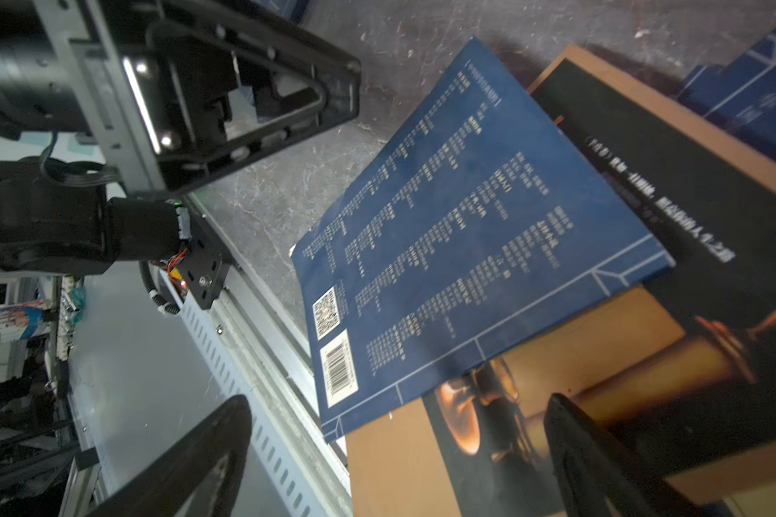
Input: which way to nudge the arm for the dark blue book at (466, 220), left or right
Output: right
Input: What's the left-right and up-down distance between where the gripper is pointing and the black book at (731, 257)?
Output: 3.7 inches to the right, 1.9 inches up
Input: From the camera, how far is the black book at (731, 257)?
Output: around 3.4 inches
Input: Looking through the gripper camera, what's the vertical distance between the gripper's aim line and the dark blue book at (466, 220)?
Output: 1.5 inches up
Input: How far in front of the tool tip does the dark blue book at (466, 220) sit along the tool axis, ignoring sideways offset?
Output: around 2.6 inches
